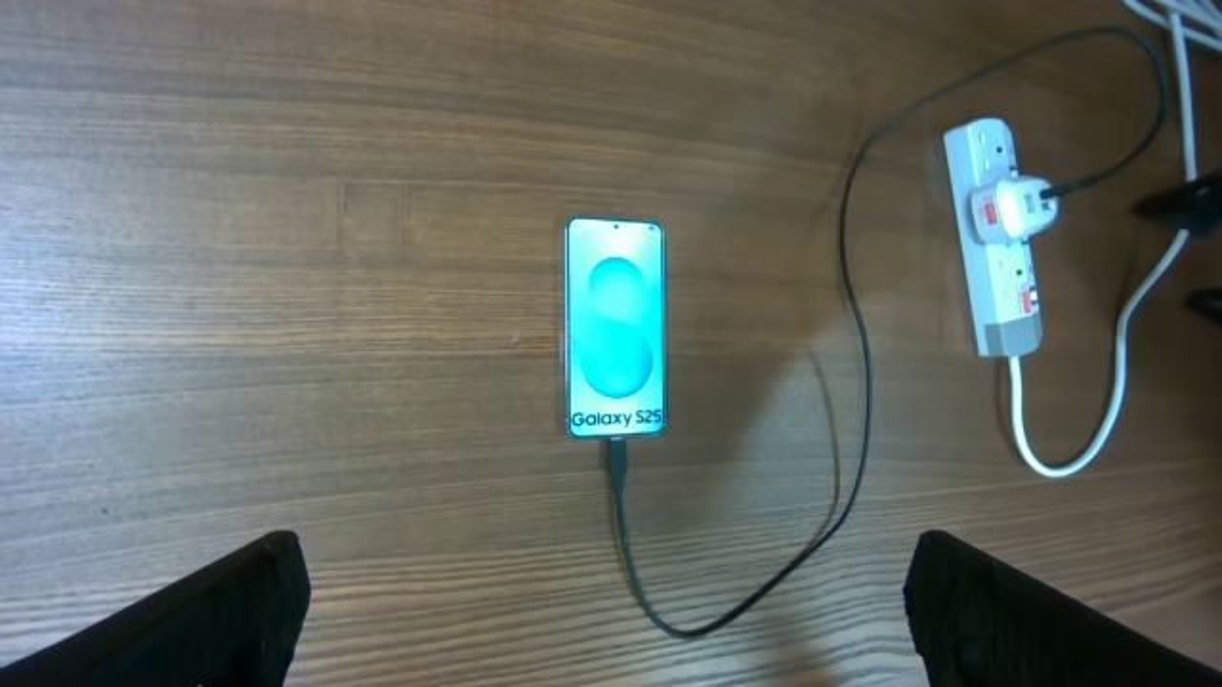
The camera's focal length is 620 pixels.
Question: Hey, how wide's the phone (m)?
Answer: 0.069 m

